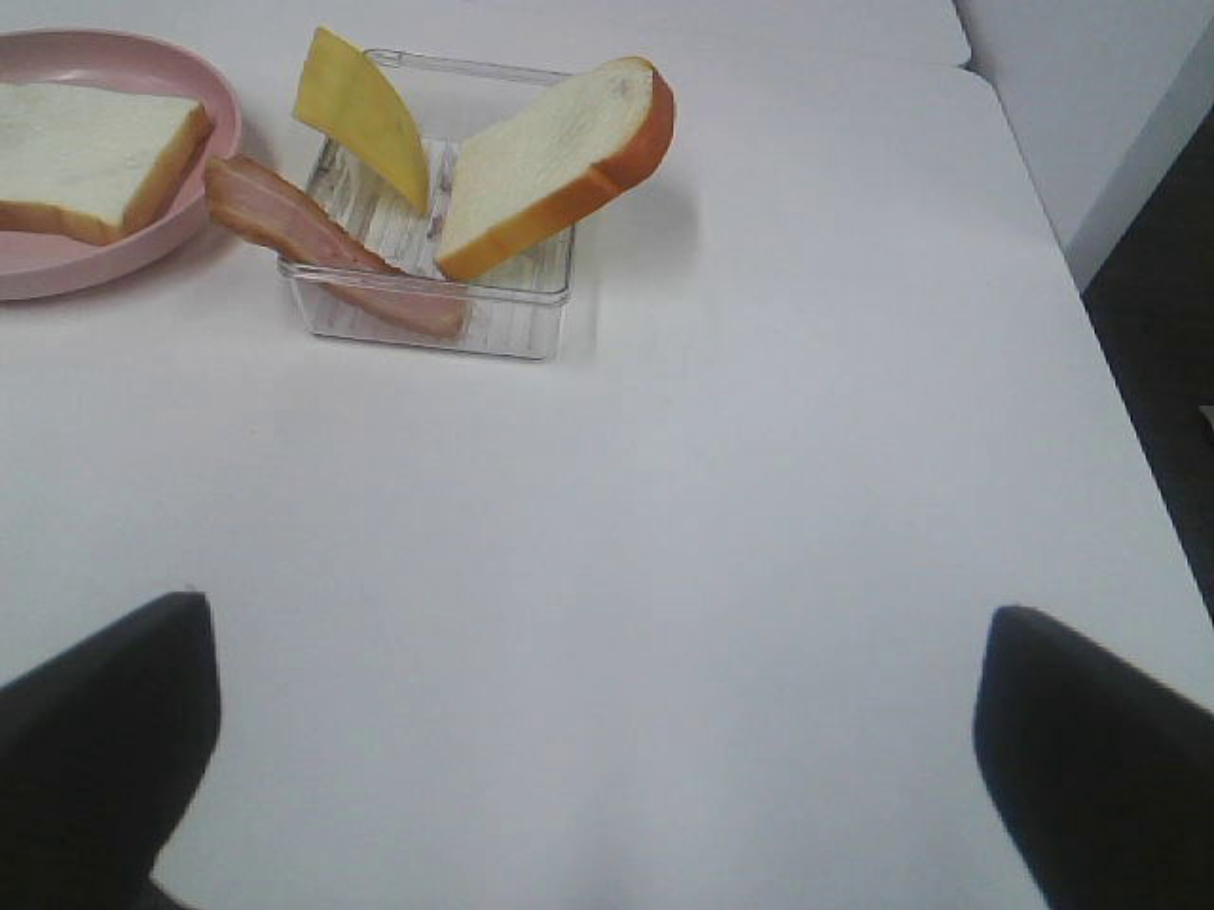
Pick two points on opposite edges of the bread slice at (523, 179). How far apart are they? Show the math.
True size ≈ 13.1 cm
Edge pixels: (442, 230), (669, 89)
Size in the image = √((669 − 442)² + (230 − 89)²) = 267 px
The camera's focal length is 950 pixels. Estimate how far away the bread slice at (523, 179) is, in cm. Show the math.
Depth = focal length × true size / size in the image = 950 × 13.1 / 267 = 46.6 cm
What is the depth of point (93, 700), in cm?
9.1
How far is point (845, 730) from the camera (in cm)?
35.5
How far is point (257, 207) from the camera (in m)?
0.41
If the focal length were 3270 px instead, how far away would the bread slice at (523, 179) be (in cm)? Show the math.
Depth = focal length × true size / size in the image = 3270 × 13.1 / 267 = 160.4 cm
